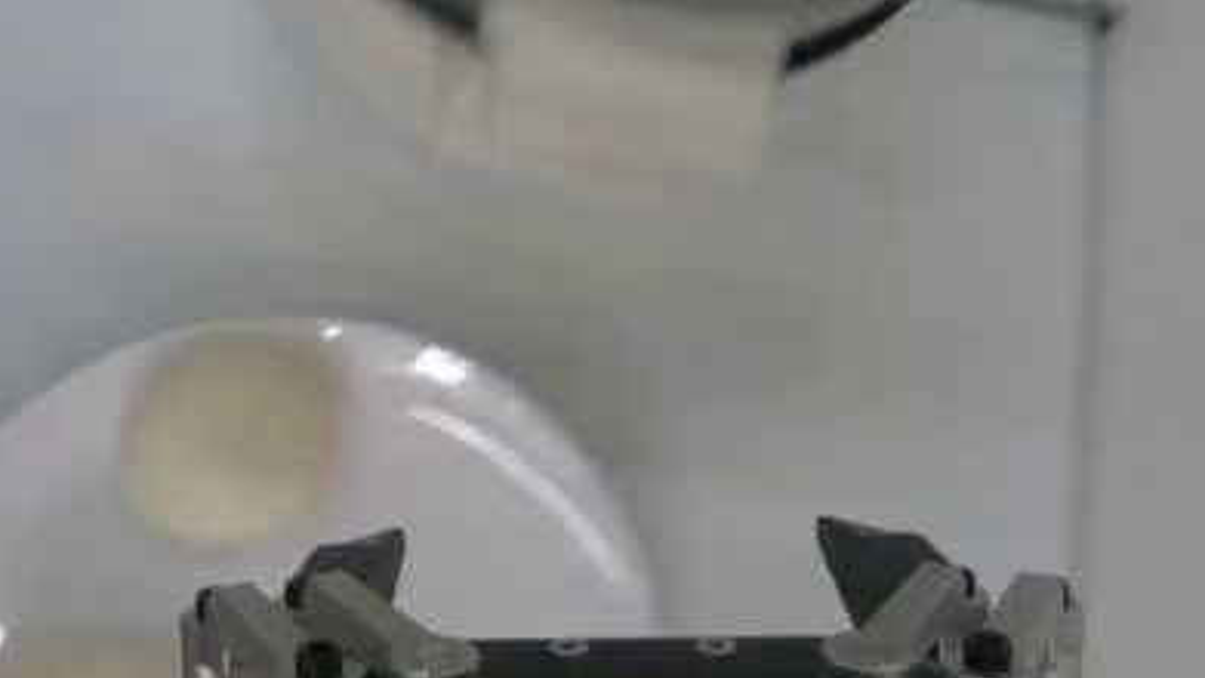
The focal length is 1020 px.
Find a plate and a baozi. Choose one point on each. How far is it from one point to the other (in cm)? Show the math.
Plate: at (476, 466), depth ≈ 43.3 cm
Baozi: at (223, 436), depth ≈ 40.9 cm
Offset across the image ≈ 10.1 cm
Depth offset = 43.3 − 40.9 = 2.4 cm
Distance = √(offset across the image² + depth offset²) = √(10.1² + 2.4²) = 10.4 cm
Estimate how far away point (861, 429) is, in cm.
49.4
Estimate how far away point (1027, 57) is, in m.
0.540
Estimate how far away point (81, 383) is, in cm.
38.8
